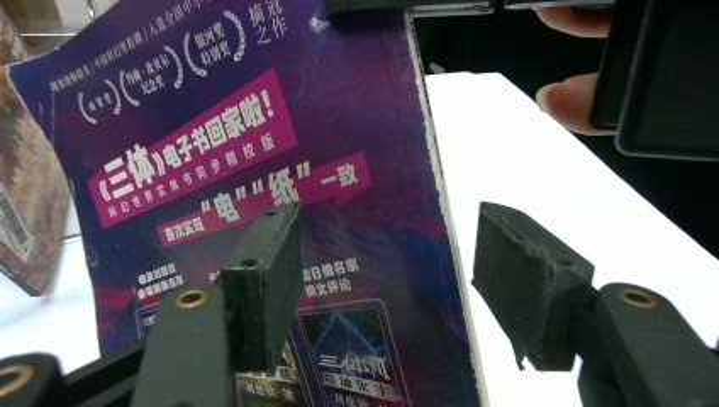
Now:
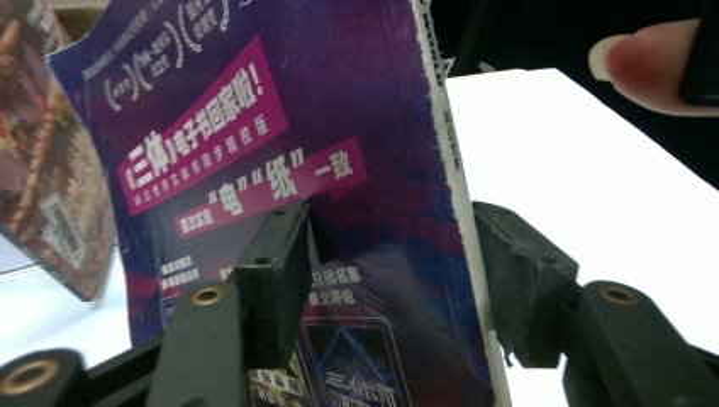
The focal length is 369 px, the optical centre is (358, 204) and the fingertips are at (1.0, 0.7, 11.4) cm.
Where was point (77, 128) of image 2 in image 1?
[20, 114]
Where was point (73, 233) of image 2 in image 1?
[21, 224]
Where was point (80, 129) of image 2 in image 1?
[25, 116]
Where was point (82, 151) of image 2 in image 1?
[26, 139]
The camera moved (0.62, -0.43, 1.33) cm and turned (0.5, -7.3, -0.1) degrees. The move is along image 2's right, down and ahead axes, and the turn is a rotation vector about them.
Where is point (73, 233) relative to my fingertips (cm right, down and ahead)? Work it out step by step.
In image 1: (21, 224)
Lens distortion: small
With the camera's turn undone = (21, 224) rotated by (-0.5, 7.3, 0.1) degrees = (98, 225)
Disparity in x = 98 - 73 = 25 px
Pixels from centre = 98 - 358 = -260 px
Depth = (focal length · move right - pixels from centre · move ahead) / disparity = (369 · 0.62 - (-260) · 1.33) / 25 = (228.78 - (-345.8)) / 25 = 574.58 / 25 = 23.0 cm
Right of the camera ≈ -18.0 cm
Down from the camera ≈ 1.8 cm
From the fingertips = (right, down, depth) - fingertips = (-18.0, 1.8, 23.0) - (1.0, 0.7, 11.4) = (-19.0, 1.1, 11.6) cm
Would the fingertips close on that exact spot? no
